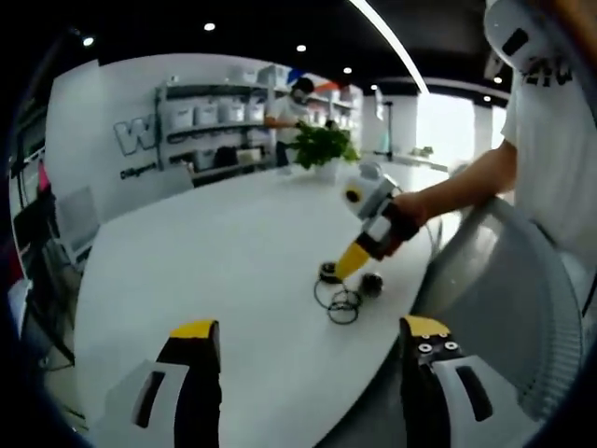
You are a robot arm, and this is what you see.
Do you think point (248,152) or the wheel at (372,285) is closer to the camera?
the wheel at (372,285)
